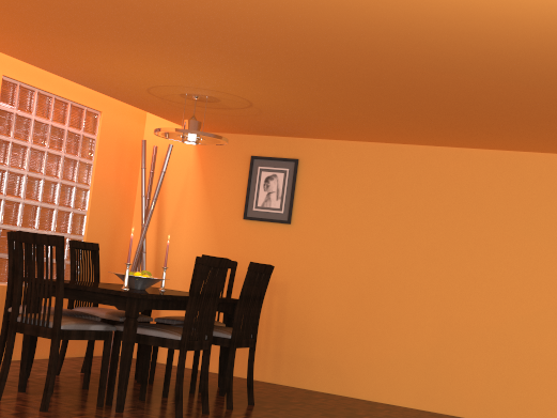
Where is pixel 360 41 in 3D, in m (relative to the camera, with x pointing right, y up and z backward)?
(0.33, 0.67, -3.82)

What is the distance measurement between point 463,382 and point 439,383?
150 mm

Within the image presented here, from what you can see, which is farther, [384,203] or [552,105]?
[384,203]

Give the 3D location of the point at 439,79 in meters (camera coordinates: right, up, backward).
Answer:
(0.73, 0.58, -4.33)

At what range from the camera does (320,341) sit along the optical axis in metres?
6.42

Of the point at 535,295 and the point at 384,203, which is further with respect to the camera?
the point at 384,203

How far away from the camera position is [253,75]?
473 cm

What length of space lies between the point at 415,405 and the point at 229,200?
76.3 inches

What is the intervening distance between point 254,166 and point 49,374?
2833mm

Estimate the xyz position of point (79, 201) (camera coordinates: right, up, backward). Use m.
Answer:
(-1.36, 0.05, -6.44)

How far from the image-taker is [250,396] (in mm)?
5296

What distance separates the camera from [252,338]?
17.5ft

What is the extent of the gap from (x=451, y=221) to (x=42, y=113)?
107 inches

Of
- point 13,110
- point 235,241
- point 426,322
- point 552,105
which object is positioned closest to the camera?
point 552,105

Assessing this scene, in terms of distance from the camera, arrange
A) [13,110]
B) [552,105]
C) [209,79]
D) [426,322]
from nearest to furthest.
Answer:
[552,105], [209,79], [13,110], [426,322]

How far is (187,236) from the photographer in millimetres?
6887

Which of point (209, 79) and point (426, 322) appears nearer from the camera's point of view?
point (209, 79)

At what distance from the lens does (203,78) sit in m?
4.96

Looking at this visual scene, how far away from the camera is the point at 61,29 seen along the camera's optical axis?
424 centimetres

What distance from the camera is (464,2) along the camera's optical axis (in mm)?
3171

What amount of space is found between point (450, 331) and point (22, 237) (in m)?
2.95

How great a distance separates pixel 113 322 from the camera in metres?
5.35

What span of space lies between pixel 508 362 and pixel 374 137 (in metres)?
1.66
